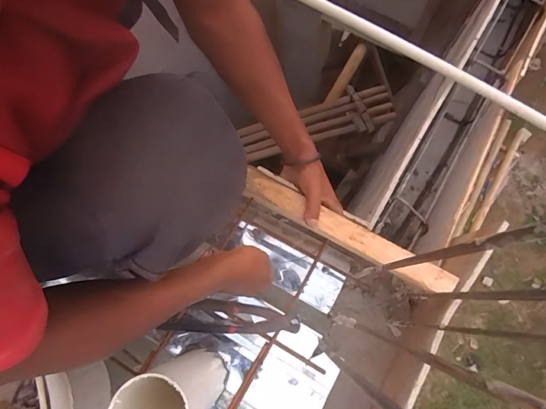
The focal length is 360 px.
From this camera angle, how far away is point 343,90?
2601 millimetres

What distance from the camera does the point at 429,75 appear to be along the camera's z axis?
83.15 inches

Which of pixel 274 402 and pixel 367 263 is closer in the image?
pixel 274 402

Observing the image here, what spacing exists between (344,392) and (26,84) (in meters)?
0.618

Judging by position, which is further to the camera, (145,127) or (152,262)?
(152,262)

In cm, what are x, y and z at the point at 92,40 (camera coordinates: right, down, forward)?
(-10.1, -9.2, 20.1)

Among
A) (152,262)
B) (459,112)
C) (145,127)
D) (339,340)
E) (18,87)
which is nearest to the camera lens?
(18,87)

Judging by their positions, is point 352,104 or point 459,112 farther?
point 352,104

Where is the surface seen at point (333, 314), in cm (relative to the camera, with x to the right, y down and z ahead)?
(10.2, 18.5, 60.4)

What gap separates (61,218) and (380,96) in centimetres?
281.4

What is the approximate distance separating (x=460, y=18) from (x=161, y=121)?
6.364ft

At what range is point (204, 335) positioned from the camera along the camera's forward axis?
578 millimetres

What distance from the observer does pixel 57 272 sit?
0.307 metres

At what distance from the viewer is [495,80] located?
0.765 m

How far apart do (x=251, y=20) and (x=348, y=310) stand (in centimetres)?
46.4

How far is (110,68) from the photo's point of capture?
21.3 cm

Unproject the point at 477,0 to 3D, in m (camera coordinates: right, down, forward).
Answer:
(0.918, -0.916, 1.605)

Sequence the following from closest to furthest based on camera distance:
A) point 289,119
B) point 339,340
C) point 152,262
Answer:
1. point 152,262
2. point 289,119
3. point 339,340

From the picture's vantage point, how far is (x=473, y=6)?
1.641 meters

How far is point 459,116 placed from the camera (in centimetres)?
100.7

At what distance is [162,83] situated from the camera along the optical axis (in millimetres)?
241

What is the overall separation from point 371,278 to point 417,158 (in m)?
0.282

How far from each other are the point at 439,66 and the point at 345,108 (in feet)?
6.029
